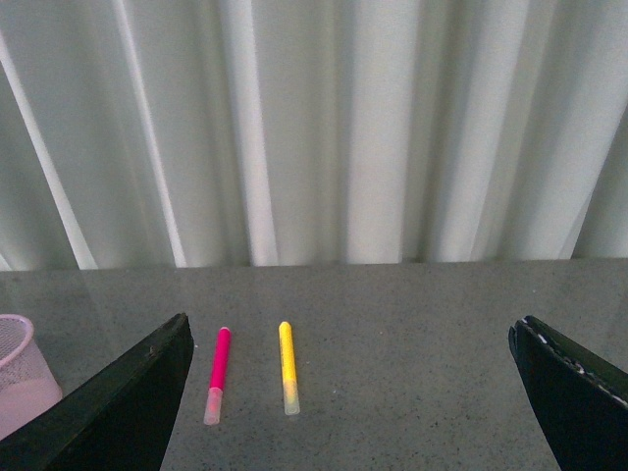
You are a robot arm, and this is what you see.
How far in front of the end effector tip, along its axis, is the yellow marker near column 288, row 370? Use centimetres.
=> 23.9
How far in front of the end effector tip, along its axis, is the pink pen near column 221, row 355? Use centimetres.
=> 26.0
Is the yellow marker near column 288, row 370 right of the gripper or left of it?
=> left
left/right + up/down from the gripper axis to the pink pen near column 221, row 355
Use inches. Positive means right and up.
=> -4.8, -11.2
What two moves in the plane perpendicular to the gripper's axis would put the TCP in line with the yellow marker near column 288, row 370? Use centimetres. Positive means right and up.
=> -3.8, -28.6
